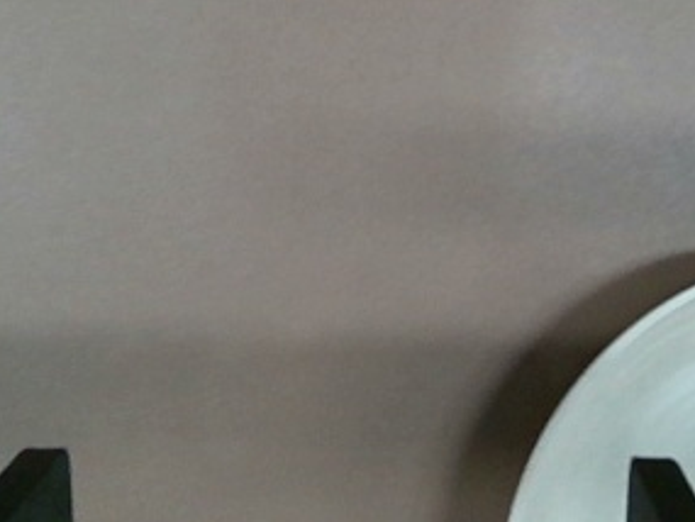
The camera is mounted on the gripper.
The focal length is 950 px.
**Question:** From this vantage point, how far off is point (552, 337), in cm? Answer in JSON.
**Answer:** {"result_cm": 30}

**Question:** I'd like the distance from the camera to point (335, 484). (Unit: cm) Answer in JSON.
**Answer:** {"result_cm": 30}

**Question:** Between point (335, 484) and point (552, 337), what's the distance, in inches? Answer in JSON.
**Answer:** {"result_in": 3}

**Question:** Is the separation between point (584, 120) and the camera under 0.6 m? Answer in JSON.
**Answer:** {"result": true}

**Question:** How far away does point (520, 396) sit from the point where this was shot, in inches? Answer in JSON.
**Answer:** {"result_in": 12}

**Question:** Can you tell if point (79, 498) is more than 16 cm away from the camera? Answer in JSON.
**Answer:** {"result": true}

